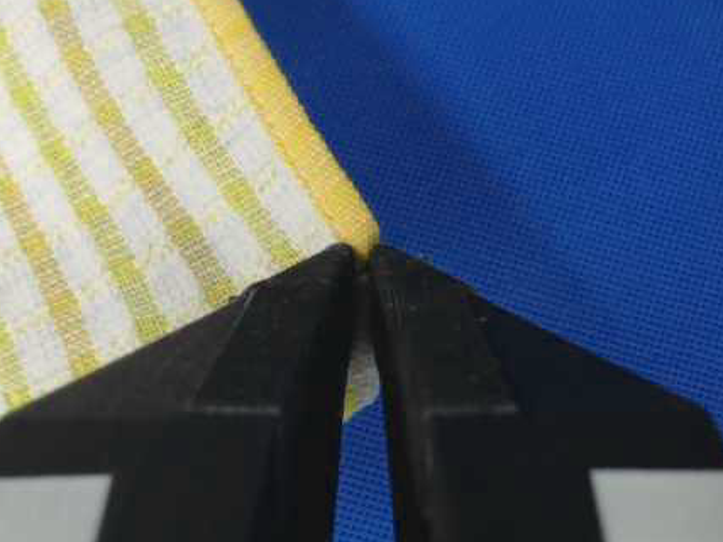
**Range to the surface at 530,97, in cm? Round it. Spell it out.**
Twenty-three centimetres.

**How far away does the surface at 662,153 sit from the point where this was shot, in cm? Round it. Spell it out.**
Twenty-three centimetres.

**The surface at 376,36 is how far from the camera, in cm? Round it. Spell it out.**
Twenty-three centimetres.

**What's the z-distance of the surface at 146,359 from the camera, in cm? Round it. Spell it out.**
Ten centimetres.

